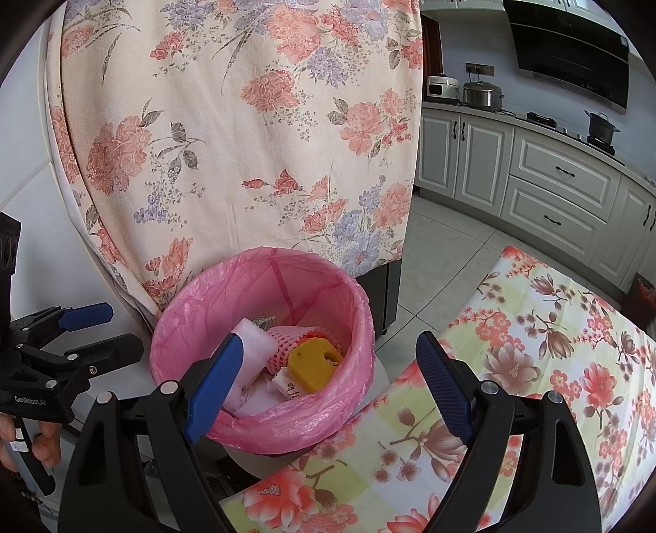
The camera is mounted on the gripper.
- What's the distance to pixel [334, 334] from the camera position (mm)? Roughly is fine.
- 329 mm
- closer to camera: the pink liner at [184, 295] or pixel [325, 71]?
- The pink liner at [184, 295]
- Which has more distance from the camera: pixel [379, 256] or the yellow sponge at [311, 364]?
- Pixel [379, 256]
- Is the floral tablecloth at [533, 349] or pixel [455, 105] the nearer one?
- The floral tablecloth at [533, 349]
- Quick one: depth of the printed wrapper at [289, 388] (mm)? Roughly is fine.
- 261 mm
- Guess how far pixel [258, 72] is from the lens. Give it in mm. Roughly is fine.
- 266 mm
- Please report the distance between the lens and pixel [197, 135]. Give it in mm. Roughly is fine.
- 275 mm
